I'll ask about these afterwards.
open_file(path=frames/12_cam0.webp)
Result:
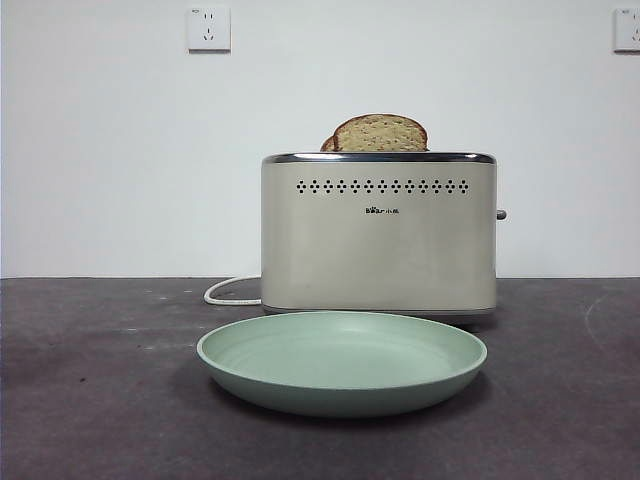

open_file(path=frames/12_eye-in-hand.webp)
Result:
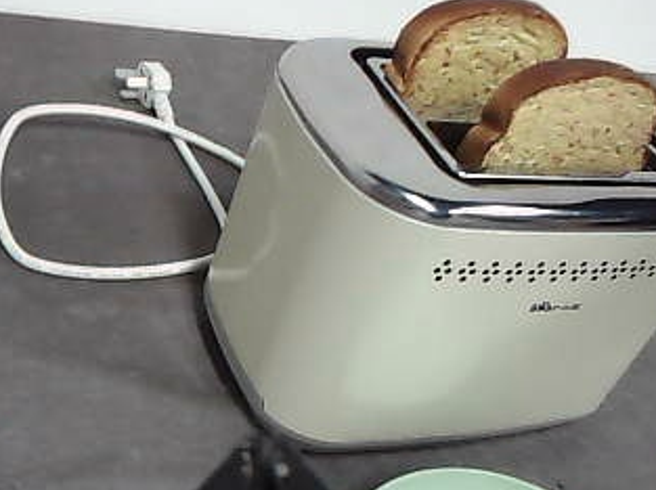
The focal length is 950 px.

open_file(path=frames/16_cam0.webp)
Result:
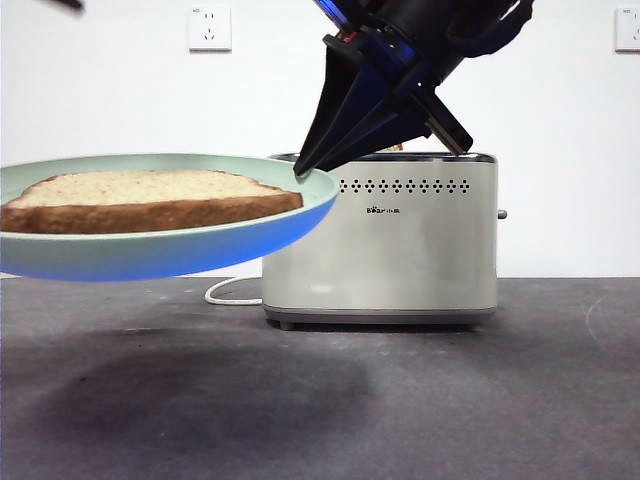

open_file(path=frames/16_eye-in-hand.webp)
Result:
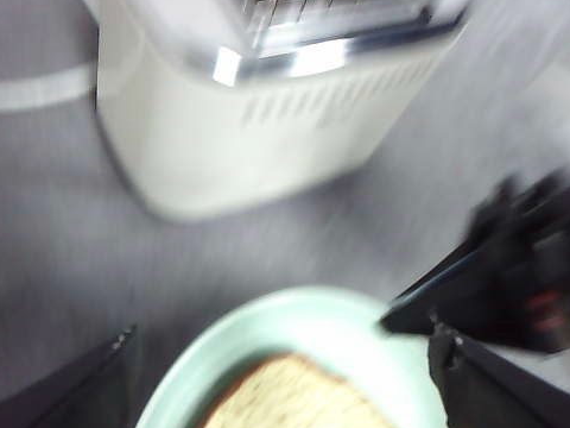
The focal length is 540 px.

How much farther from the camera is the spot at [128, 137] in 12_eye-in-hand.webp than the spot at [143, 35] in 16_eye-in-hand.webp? 15.1 inches
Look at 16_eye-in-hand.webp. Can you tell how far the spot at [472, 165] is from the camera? roughly 23.9 inches
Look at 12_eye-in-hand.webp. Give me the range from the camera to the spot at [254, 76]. roughly 33.4 inches
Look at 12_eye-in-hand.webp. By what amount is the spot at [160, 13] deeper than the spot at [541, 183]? roughly 16.1 inches
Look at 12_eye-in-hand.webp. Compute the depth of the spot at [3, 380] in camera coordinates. roughly 19.2 inches
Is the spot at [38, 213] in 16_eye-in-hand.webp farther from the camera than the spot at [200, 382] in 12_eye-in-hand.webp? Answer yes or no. no
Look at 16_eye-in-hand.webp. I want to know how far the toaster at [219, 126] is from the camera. roughly 13.5 inches
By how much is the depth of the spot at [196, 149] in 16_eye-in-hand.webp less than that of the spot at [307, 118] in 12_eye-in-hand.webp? 3.4 inches
